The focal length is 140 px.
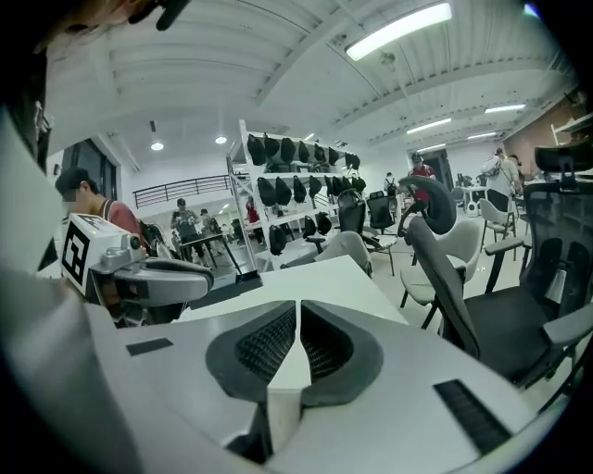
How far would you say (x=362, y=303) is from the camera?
1.221ft

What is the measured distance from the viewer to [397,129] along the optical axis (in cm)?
317.5

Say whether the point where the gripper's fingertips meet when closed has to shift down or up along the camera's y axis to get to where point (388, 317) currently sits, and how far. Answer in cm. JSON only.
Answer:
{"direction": "down", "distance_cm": 15.7}

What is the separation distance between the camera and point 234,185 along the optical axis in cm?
160.6

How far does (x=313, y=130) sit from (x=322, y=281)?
3685 mm

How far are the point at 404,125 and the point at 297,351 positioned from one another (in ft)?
17.721

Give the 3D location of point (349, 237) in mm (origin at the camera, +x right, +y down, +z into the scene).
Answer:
(456, 33, 1184)

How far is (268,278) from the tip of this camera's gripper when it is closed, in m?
0.644

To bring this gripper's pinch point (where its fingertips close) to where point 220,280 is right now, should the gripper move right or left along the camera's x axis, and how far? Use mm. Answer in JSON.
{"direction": "left", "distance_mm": 371}

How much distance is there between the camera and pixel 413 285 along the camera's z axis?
73.1 cm

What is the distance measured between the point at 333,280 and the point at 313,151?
168.1 cm

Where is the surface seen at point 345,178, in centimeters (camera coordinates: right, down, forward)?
(71.0, -83.0, 196.1)

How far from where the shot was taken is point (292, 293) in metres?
0.534

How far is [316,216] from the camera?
62.44 inches

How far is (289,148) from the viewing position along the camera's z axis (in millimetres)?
1316

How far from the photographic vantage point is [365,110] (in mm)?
2223

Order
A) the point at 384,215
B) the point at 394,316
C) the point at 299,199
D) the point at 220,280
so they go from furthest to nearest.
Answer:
the point at 384,215
the point at 299,199
the point at 220,280
the point at 394,316

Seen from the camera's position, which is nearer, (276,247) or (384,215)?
(276,247)

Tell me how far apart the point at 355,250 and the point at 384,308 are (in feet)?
2.806

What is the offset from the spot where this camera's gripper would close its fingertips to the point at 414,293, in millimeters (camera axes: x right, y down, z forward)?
(723, 316, 569)

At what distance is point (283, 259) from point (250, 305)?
812 millimetres

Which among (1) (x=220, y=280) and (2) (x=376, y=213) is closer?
(1) (x=220, y=280)

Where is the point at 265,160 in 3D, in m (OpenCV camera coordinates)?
(-0.303, -0.692, 1.226)

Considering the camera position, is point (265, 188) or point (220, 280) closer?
point (220, 280)

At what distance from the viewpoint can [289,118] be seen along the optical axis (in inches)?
94.22

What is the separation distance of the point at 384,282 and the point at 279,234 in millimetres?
1438

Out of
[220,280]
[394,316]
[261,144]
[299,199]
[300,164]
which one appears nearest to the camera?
[394,316]
